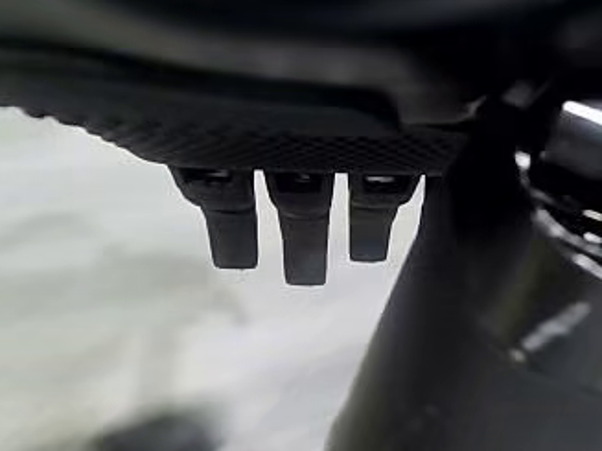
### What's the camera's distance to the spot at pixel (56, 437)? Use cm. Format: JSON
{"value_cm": 51.3}

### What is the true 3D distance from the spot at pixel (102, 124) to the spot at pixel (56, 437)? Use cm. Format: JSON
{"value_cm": 52.0}

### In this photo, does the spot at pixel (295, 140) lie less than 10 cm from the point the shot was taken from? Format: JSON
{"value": true}

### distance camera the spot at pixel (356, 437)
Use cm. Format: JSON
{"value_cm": 7.1}

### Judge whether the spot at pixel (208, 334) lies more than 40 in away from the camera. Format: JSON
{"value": false}

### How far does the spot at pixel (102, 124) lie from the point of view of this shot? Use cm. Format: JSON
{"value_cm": 7.3}

